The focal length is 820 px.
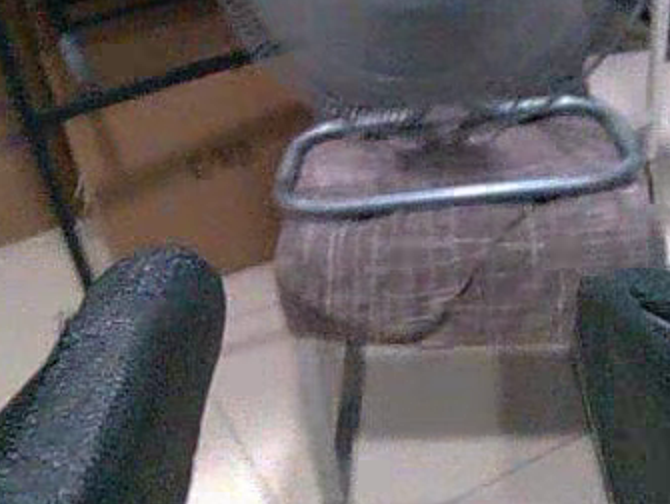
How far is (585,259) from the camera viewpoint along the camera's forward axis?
80.3cm

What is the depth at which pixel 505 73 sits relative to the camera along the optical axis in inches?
35.45

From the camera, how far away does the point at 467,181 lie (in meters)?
0.908

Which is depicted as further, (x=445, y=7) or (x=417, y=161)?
(x=417, y=161)

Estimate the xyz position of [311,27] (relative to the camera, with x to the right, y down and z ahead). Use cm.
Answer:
(-2.5, -23.2, 84.4)

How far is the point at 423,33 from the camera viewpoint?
0.825 m

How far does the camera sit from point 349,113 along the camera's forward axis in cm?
101.0

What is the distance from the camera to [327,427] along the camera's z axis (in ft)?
3.370

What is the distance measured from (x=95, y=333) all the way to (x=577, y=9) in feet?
2.782

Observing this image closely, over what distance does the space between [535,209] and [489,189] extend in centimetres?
5.3

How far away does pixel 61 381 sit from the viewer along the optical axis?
72mm

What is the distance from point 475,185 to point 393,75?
14.7 centimetres

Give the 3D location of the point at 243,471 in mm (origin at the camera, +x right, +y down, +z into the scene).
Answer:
(-131, 310, 1176)

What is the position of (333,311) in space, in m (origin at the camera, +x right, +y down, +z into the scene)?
(-0.002, 0.060, 0.848)

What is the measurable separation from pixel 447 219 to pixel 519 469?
0.424m

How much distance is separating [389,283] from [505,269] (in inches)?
4.56

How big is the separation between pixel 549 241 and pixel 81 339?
0.771 metres

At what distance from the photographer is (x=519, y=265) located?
2.675ft

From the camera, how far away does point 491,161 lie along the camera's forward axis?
37.42 inches
